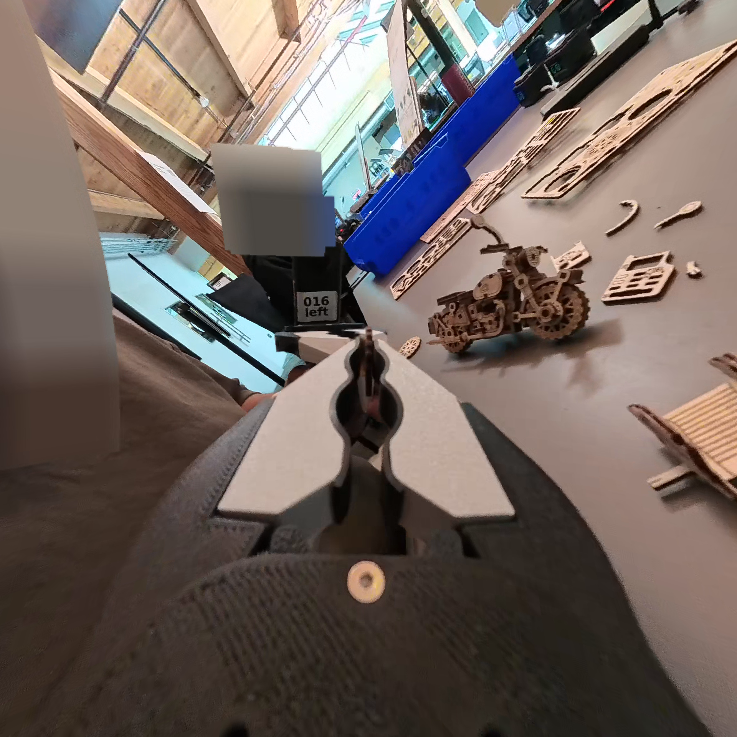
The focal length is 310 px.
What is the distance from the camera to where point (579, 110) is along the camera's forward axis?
399 millimetres

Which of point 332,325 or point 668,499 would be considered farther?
point 332,325

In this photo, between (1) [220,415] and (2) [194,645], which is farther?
(1) [220,415]

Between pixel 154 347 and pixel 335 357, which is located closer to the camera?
pixel 335 357

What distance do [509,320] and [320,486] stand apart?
18.6cm

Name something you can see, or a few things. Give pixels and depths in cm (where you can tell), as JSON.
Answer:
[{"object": "small wooden wheel", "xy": [410, 346], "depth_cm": 34.9}, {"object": "built wooden motorcycle", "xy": [510, 303], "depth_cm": 21.0}, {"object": "small slatted wooden subassembly", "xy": [698, 446]}, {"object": "blue bin", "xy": [418, 199], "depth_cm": 63.8}]

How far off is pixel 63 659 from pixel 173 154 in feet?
20.91

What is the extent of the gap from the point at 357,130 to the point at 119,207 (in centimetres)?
390.1

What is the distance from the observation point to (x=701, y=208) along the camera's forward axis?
0.584 feet

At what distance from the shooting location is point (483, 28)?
13.337ft

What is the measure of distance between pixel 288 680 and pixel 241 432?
0.06 metres

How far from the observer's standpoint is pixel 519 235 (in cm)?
33.1

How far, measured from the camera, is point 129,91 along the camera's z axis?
11.231ft

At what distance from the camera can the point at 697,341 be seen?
0.443ft

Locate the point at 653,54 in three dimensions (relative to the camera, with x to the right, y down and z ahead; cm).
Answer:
(34.3, -37.8, 37.2)

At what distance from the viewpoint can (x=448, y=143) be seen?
61.2 cm

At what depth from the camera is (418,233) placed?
0.67 metres

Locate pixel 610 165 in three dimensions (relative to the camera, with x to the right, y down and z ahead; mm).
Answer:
(222, -187, 284)
